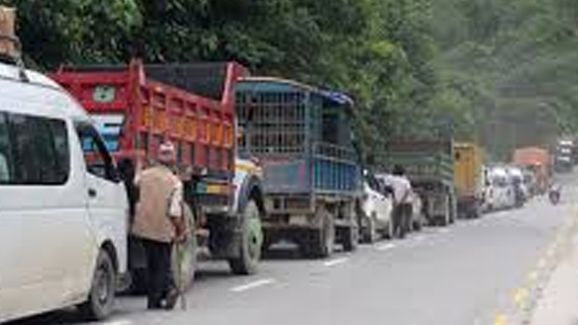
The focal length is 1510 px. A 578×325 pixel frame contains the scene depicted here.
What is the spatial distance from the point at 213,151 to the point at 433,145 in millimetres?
28062

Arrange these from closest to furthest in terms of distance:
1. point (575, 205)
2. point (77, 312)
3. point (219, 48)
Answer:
point (77, 312) < point (219, 48) < point (575, 205)

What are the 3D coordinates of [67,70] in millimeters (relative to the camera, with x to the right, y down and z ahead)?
(-2733, -1136, 18606)

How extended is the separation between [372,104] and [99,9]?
2428 cm

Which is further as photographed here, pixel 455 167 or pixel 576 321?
pixel 455 167

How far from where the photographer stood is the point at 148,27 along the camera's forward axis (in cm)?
2928

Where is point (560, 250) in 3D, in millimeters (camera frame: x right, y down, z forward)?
(5421, 1760, 30149)

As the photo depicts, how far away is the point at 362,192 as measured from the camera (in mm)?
31746

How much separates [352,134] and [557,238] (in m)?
7.69

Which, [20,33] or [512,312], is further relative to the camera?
[20,33]

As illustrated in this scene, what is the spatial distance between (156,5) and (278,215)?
5.06m

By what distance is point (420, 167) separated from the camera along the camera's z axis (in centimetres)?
4747

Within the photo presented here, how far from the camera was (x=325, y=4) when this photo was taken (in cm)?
3741

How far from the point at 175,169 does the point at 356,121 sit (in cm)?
2491

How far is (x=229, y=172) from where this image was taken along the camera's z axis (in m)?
20.9

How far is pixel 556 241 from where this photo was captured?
114 ft

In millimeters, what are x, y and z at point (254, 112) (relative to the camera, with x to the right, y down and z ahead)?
(-604, -881, 26558)

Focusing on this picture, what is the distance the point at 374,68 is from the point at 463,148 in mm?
9985

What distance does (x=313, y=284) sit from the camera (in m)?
20.8

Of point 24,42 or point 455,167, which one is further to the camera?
point 455,167

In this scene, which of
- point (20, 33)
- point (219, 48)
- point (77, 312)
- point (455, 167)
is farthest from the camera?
point (455, 167)

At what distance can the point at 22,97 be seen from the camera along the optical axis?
13577mm

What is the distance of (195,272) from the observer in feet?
73.2
